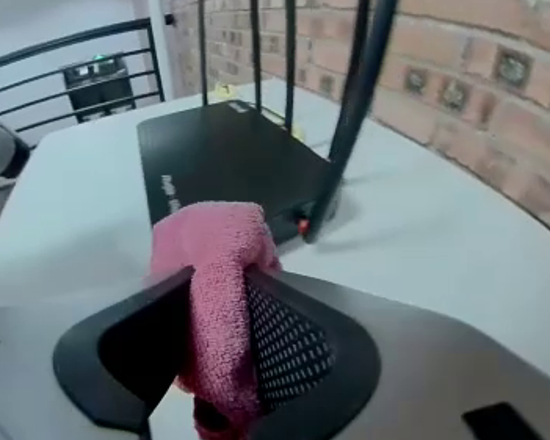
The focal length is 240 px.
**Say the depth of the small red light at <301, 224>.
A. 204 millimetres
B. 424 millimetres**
A

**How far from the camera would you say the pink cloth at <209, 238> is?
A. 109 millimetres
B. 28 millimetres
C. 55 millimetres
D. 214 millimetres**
A

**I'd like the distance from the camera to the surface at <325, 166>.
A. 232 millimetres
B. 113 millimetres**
A

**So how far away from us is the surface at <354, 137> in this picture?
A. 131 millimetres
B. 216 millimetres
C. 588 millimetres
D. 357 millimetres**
A

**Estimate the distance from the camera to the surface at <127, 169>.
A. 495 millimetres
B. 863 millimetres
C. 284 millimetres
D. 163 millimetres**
C

